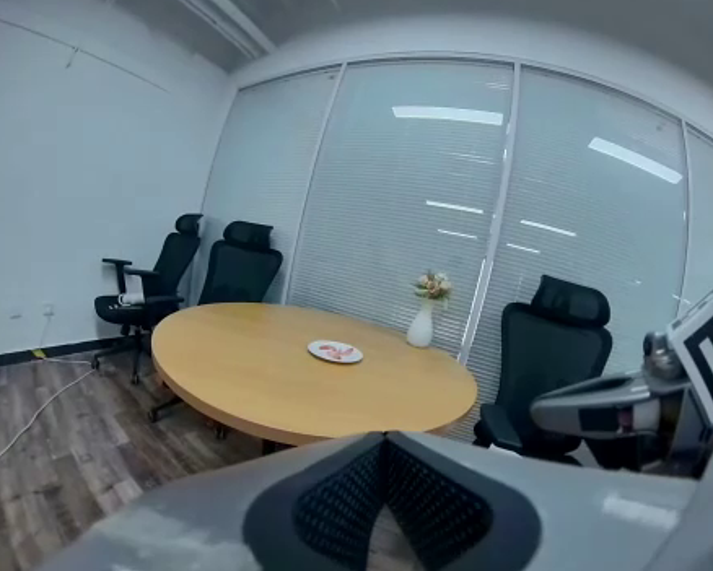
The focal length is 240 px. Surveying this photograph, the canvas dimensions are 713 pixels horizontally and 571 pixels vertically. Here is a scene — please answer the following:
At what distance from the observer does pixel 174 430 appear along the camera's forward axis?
0.992 meters

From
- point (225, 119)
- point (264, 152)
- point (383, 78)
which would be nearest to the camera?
point (383, 78)

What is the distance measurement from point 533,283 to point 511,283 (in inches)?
3.93

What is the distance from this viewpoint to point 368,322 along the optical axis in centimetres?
119.1

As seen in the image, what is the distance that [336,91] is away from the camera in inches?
54.45

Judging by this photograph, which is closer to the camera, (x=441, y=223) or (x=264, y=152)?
(x=441, y=223)

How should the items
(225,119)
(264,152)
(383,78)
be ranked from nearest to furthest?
1. (383,78)
2. (264,152)
3. (225,119)

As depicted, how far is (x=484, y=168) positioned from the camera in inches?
41.45

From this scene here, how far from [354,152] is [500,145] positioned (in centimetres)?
78.1

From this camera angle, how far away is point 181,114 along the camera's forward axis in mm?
1604

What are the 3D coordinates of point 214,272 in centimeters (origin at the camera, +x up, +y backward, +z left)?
(9.2, -146.0, 90.5)

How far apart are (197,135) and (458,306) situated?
7.814 ft

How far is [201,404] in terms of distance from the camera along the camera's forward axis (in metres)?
0.323

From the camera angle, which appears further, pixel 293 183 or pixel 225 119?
pixel 225 119

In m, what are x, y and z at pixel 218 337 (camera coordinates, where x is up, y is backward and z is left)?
(-0.131, -0.590, 0.360)

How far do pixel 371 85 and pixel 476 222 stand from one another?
3.510ft

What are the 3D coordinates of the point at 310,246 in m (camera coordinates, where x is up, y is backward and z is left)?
(0.229, -1.425, 0.271)

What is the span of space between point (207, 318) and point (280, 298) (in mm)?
767

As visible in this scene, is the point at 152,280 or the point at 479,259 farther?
the point at 152,280

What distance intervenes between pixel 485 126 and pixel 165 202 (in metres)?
2.307

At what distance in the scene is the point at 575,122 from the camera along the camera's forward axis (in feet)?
2.814

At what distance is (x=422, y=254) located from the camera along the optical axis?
1.170 metres

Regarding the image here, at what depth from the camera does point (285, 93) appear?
155.4cm
